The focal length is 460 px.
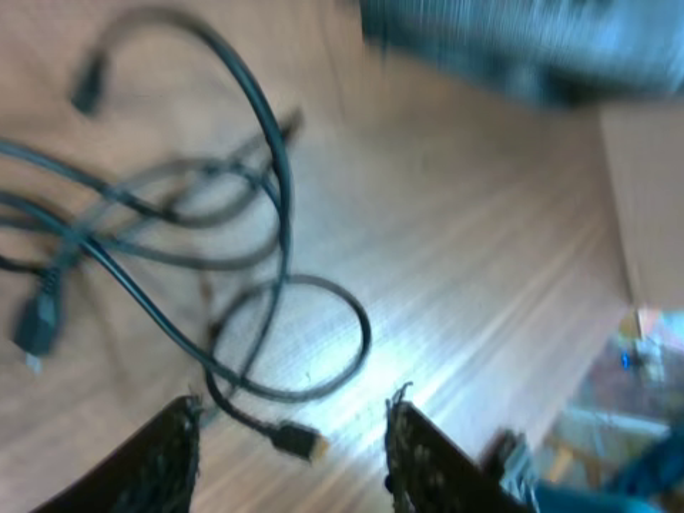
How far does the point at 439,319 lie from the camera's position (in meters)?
0.42

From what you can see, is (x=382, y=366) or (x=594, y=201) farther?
(x=594, y=201)

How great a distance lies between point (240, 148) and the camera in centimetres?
28.7

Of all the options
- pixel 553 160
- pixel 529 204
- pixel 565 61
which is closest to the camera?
pixel 565 61

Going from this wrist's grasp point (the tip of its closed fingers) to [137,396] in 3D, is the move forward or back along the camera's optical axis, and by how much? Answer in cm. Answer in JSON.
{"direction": "forward", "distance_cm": 14.6}

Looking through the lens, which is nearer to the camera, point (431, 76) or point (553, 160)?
point (431, 76)

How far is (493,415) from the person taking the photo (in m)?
0.48

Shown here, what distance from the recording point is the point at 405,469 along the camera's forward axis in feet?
0.27

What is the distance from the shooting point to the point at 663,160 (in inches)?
25.04

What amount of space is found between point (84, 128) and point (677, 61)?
23.8 centimetres

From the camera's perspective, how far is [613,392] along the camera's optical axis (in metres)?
2.33

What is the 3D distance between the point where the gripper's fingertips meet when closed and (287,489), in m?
0.24

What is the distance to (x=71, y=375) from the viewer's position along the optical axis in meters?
0.22

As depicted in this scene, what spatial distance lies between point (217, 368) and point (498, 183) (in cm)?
35.2

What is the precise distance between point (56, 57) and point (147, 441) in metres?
0.23

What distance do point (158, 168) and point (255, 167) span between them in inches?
2.52

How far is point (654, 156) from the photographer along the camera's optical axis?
0.64 meters

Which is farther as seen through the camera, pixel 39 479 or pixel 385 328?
pixel 385 328

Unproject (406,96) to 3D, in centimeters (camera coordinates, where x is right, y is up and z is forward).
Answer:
(5.4, 13.5, 39.6)

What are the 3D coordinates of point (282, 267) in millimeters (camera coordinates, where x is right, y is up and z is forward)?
(-40, -7, 307)

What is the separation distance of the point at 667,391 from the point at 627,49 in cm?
261.5

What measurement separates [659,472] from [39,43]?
6.163ft

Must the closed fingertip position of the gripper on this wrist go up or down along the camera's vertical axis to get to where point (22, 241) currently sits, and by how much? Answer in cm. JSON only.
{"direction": "up", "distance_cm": 4.1}

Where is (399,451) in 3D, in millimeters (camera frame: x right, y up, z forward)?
(10, -36, 86)

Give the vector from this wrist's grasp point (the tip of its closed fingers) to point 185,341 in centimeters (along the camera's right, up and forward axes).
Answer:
(-7.9, -1.4, 16.1)

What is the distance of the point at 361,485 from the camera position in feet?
1.16

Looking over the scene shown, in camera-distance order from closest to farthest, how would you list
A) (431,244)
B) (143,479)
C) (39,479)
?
(143,479), (39,479), (431,244)
